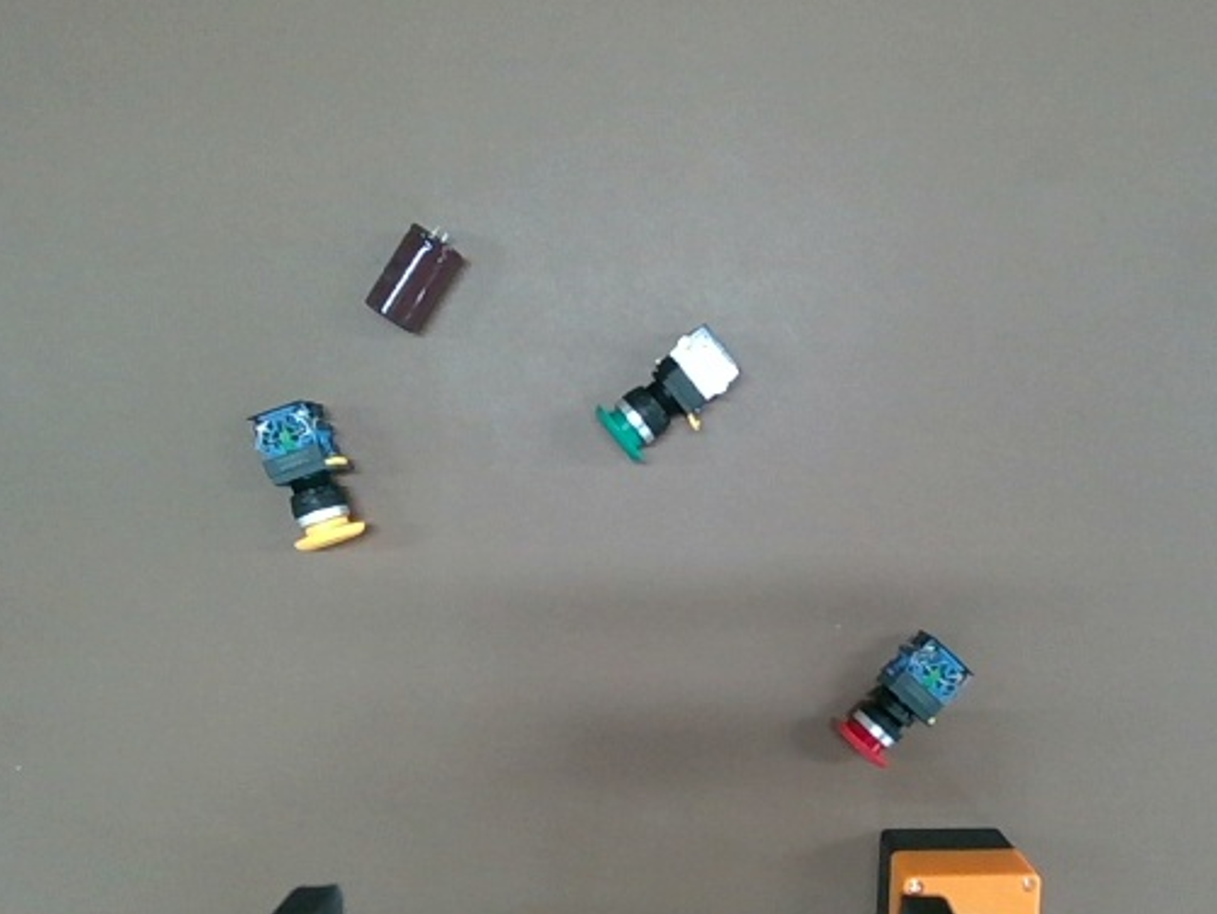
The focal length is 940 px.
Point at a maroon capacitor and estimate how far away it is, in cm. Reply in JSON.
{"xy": [411, 285], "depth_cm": 50.4}
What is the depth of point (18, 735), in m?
0.561
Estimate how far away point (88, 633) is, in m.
0.552
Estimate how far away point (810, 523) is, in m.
0.551
